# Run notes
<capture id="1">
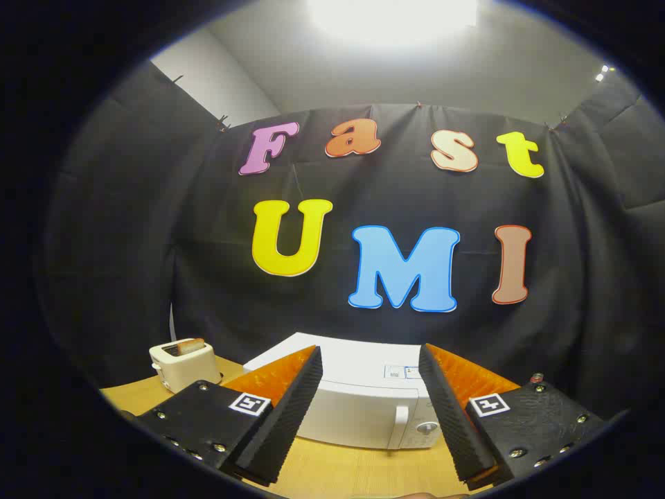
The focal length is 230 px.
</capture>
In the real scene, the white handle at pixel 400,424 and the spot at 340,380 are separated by 15 cm, point to point.
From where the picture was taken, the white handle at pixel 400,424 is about 26 cm away.
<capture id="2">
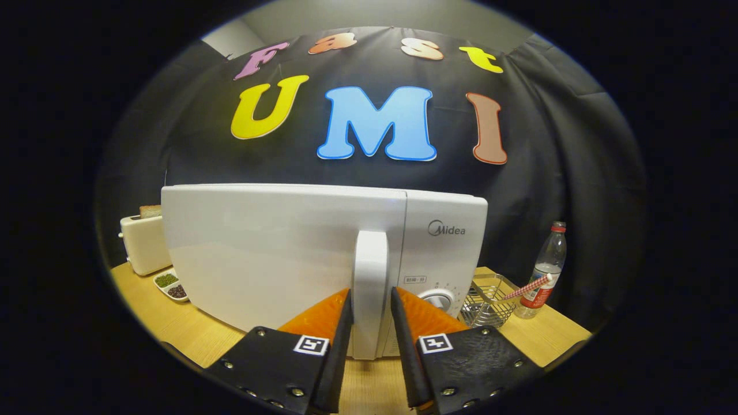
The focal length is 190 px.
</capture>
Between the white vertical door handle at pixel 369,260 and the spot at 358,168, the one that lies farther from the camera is the spot at 358,168.
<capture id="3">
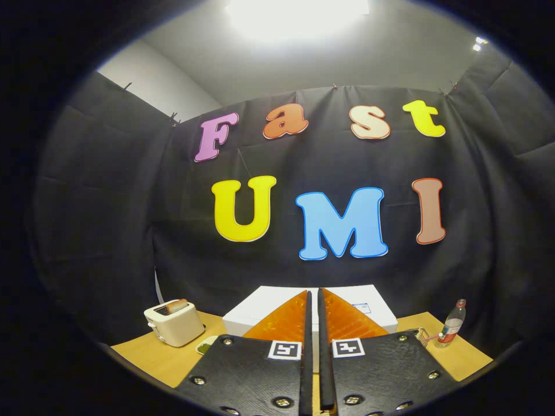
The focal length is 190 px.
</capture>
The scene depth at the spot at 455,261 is 47 cm.
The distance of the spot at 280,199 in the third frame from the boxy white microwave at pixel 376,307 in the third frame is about 55 cm.
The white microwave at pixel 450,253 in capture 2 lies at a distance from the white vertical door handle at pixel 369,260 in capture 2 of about 7 cm.
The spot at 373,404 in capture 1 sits 29 cm from the camera.
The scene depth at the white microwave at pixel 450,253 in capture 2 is 14 cm.
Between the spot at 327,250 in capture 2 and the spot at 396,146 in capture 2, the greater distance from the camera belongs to the spot at 396,146 in capture 2.
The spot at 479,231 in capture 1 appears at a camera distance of 60 cm.
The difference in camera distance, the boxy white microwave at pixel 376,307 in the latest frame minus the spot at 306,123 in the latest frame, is -43 cm.
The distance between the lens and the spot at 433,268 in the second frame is 14 cm.
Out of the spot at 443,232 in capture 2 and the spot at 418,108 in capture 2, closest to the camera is the spot at 443,232 in capture 2.
